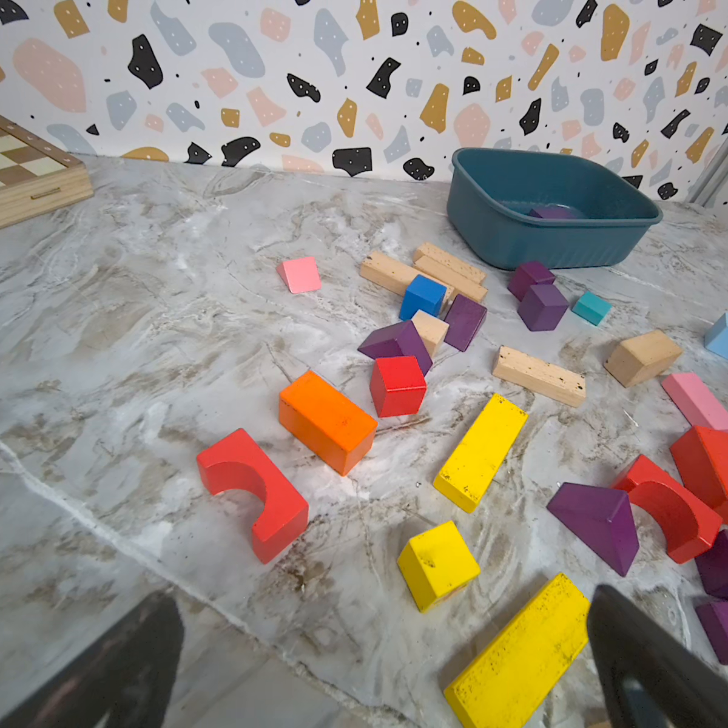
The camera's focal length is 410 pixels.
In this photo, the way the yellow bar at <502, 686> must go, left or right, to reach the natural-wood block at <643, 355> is right.
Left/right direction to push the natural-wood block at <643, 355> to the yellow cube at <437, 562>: left.
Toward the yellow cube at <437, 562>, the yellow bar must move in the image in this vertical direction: up.
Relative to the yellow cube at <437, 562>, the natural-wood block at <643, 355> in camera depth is farther.
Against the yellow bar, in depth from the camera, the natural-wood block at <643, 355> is farther.
